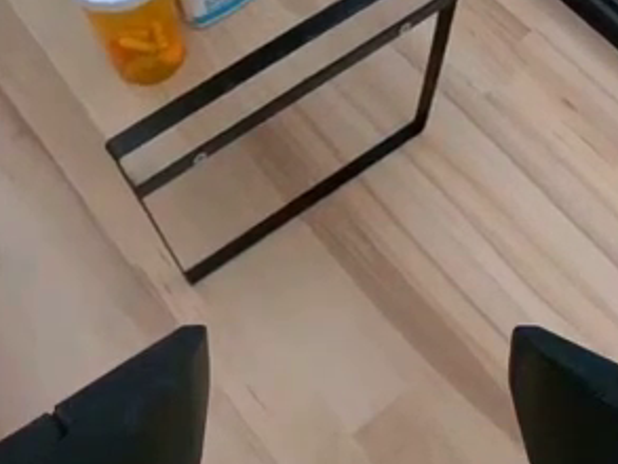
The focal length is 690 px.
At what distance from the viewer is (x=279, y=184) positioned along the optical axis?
488 millimetres

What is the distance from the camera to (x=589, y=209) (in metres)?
0.478

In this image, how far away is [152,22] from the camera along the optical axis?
31.1 centimetres

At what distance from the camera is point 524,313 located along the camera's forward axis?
1.480 ft

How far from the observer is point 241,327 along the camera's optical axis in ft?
1.479

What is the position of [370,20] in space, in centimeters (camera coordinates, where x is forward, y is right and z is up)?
(33.7, 3.0, 10.4)

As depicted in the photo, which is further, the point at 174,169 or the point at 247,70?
the point at 174,169

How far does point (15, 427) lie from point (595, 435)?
0.423 metres

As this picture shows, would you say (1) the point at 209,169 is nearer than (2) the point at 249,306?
No

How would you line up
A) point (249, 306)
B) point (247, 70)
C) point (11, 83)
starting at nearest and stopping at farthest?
point (247, 70) < point (249, 306) < point (11, 83)

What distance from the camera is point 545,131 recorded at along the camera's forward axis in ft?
1.643

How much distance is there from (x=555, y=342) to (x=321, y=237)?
0.376 metres

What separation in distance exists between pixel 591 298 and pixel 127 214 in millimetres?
320

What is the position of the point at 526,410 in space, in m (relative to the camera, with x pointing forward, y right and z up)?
(0.101, 0.032, -0.026)

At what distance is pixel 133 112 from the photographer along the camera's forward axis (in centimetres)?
34.0

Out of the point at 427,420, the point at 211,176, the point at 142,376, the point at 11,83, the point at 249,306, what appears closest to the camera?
the point at 142,376

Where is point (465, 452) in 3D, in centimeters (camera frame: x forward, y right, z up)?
(42.0, 9.5, -13.5)

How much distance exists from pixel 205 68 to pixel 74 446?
0.302 meters

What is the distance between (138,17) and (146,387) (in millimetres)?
256

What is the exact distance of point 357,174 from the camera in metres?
0.489

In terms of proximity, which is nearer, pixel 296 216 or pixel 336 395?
pixel 336 395

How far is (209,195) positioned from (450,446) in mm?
231

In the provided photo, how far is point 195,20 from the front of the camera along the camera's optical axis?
35.0cm
